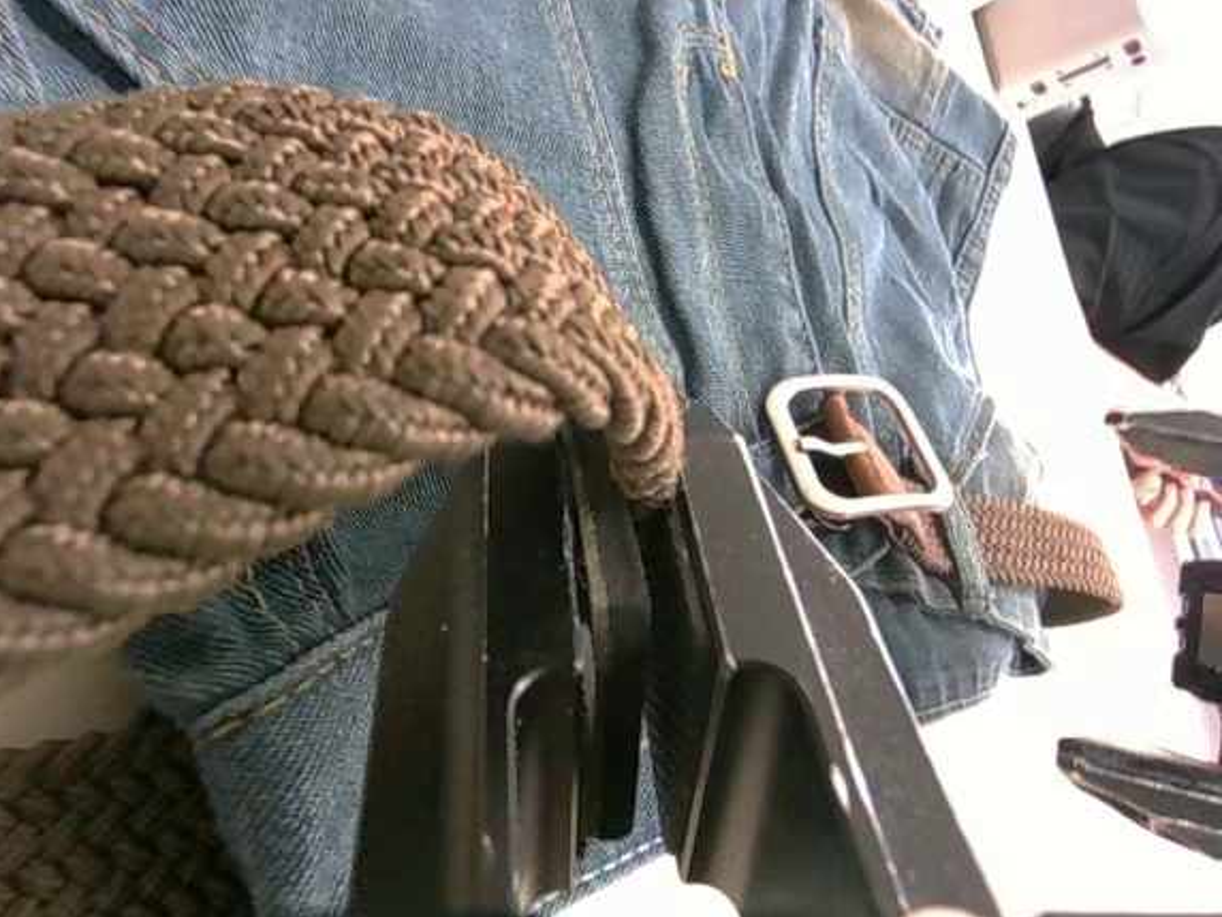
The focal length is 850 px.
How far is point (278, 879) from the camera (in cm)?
10.3
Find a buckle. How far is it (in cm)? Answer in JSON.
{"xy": [829, 505], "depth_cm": 22.0}
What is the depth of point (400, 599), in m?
0.067
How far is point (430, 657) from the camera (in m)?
0.061
